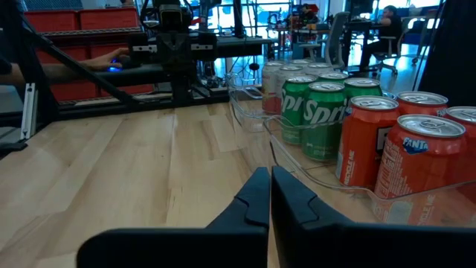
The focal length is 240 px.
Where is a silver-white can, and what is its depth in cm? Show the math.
Pixel: (316, 69)
Opposite edges: (306, 69), (333, 69)
Apparent span = 333 − 306 = 27 px
Real span ≈ 5.9 cm
Distance = focal length × real span / apparent span = 240 × 5.9 / 27 = 52.4 cm
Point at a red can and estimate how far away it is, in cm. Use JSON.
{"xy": [370, 120], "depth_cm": 28.7}
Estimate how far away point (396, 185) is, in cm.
24.8
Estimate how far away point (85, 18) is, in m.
2.04
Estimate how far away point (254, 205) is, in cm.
6.9
